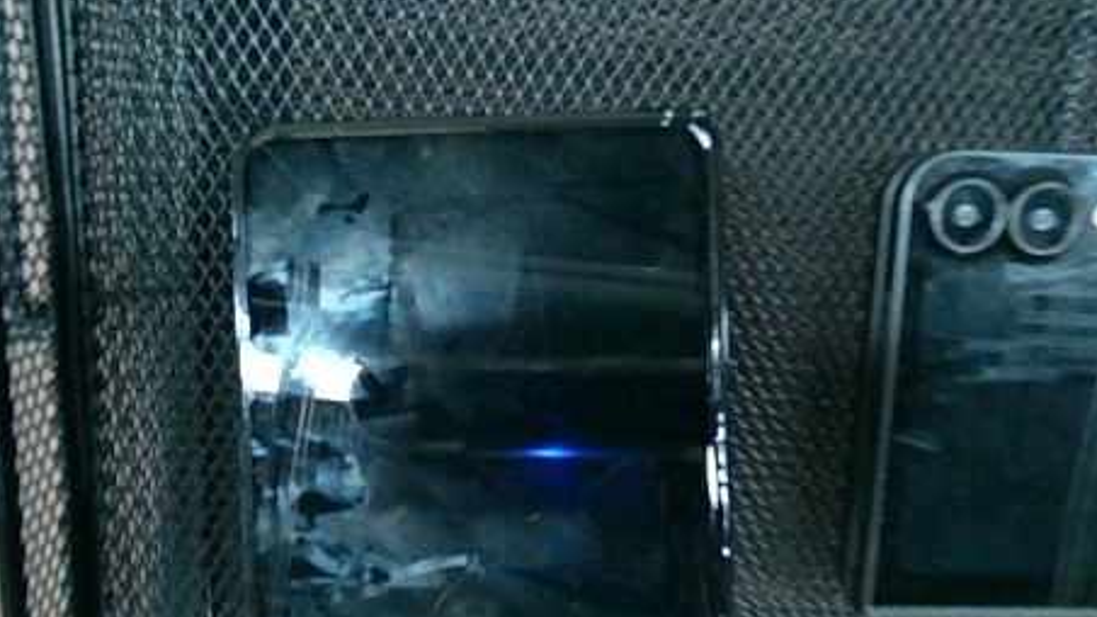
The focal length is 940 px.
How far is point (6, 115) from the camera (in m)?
0.14
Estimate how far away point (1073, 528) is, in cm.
16.5
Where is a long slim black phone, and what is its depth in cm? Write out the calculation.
Position in the image: (484, 457)
Endpoints: (250, 566), (725, 550)
Apparent size = sqrt((725 - 250)^2 + (566 - 550)^2) = 475 px
Actual size ≈ 6.8 cm
Distance = focal length * actual size / apparent size = 940 * 6.8 / 475 = 13.5 cm
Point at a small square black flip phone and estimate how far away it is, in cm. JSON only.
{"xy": [1086, 397], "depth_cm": 16.0}
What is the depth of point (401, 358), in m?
0.13
